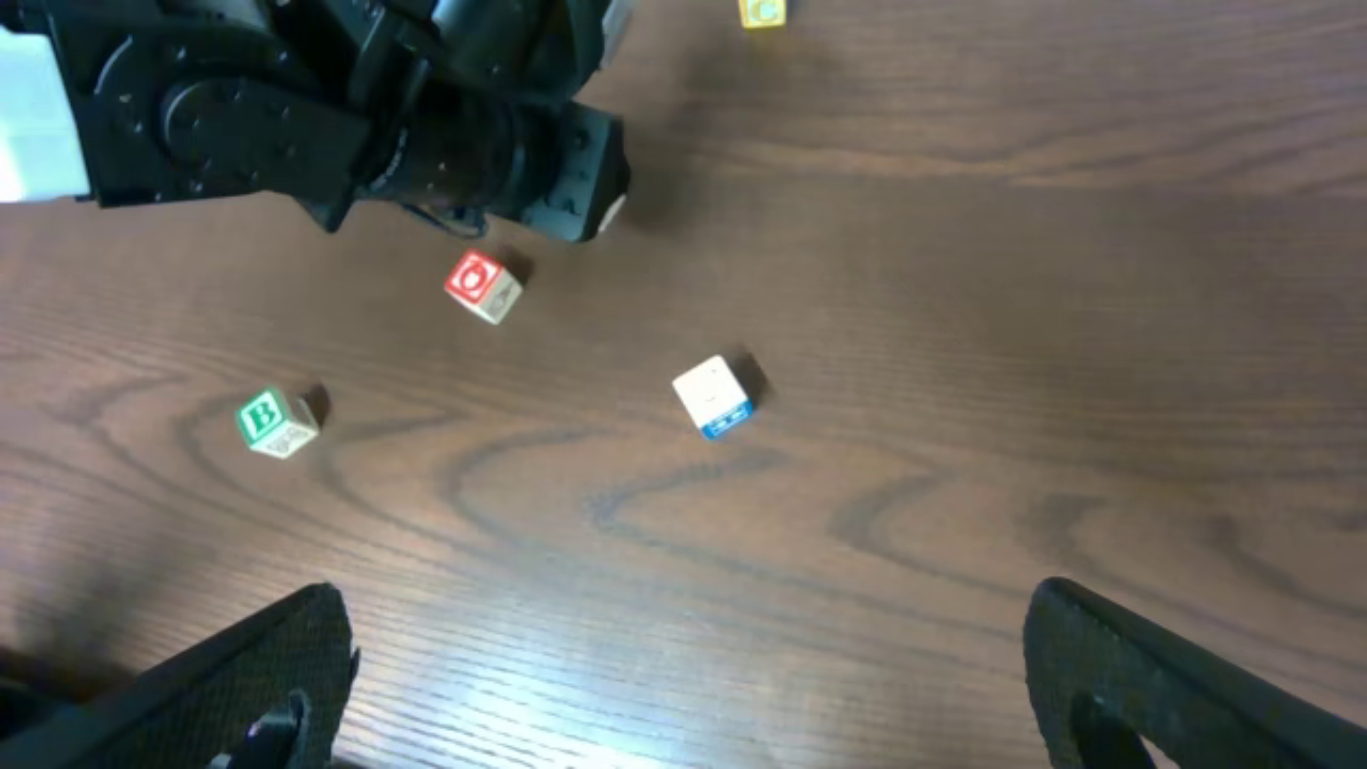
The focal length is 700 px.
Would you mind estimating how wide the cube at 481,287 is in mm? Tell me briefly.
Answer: Close to 40 mm.
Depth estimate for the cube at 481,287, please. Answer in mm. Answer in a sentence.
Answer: It's 421 mm away.
